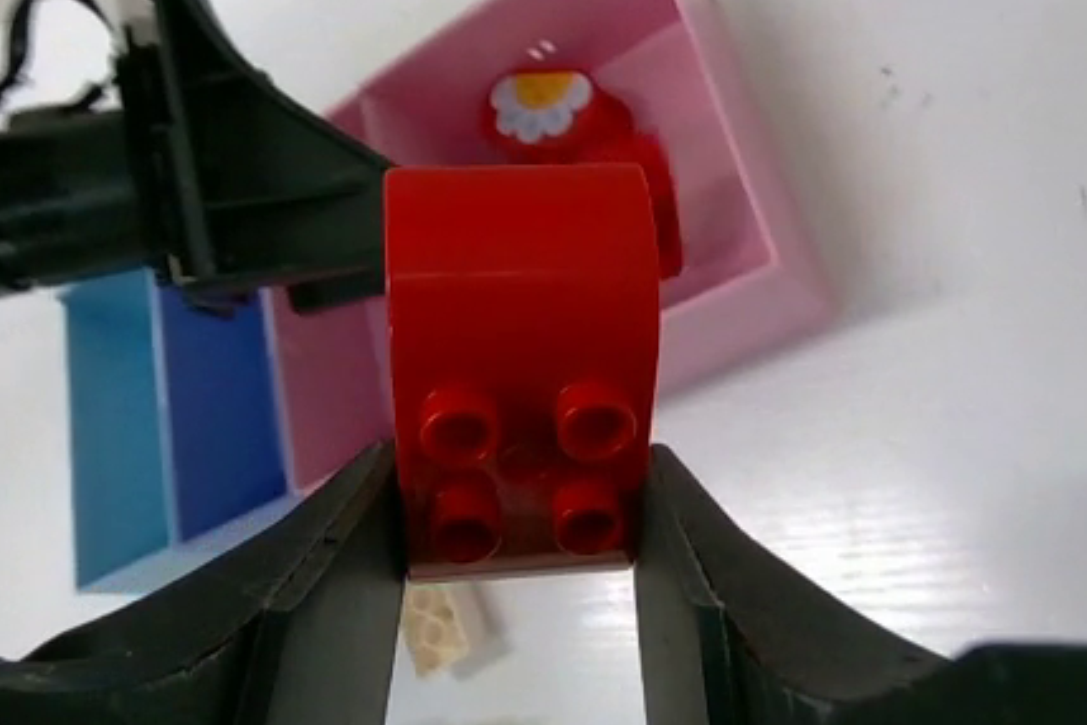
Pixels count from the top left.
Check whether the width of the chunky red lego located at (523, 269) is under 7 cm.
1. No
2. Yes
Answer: 2
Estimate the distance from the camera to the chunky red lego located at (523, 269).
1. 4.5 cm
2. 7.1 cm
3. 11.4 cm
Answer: 3
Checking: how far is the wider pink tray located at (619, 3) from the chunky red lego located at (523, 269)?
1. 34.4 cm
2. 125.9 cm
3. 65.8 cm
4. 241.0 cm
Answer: 1
